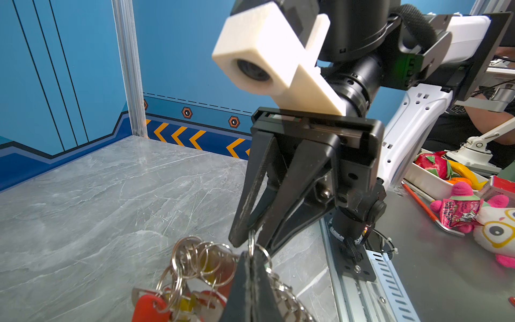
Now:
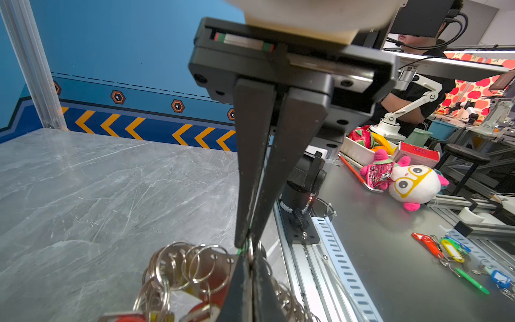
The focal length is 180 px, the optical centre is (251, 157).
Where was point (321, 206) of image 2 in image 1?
[378, 239]
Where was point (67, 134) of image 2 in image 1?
[148, 141]
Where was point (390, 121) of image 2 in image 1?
[477, 147]
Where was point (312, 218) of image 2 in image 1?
[367, 251]
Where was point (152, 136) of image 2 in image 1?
[210, 147]
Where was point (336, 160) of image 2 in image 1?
[399, 188]
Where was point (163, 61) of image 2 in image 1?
[226, 83]
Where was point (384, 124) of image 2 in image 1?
[468, 151]
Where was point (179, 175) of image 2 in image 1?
[231, 186]
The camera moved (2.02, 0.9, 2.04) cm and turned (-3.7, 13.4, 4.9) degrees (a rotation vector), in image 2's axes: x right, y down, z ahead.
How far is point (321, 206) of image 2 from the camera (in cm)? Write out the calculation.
In image 1: (378, 239)
Lens distortion: small, but non-square pixels can throw off triangulation
Depth by eye ~ 47.1 cm
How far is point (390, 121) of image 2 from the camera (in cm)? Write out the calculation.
In image 1: (477, 147)
Lens distortion: small
With the camera's turn undone = (477, 147) rotated by (3.7, -13.4, -4.9) degrees = (392, 125)
Disparity in y = 125 - 121 = 4 px, too small to triangulate
Depth by eye ~ 106.0 cm
